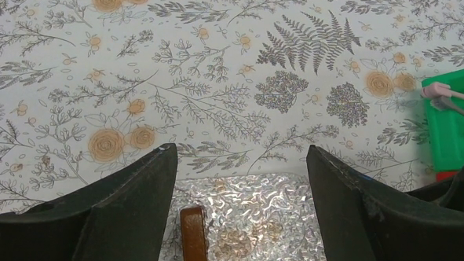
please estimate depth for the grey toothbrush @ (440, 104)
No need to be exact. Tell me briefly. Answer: Somewhere near 36 cm.
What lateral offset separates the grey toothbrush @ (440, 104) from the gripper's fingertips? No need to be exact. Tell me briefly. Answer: Roughly 23 cm right for the grey toothbrush @ (440, 104).
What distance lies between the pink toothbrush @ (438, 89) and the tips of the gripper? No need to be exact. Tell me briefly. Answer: Approximately 32 cm.
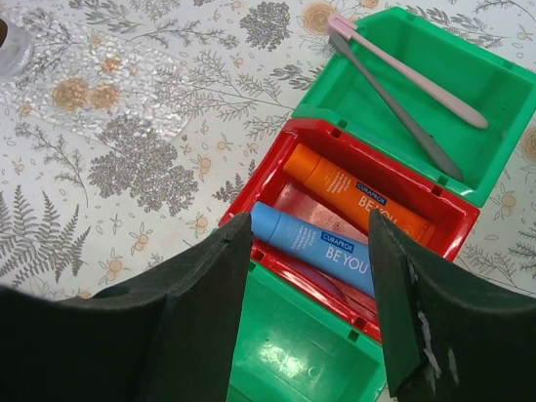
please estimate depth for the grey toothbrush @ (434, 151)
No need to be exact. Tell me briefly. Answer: Somewhere near 35 cm.
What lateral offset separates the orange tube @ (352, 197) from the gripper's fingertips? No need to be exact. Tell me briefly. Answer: Roughly 3 cm right for the orange tube @ (352, 197).
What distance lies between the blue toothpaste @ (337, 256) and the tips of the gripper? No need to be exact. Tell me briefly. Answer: Approximately 18 cm.
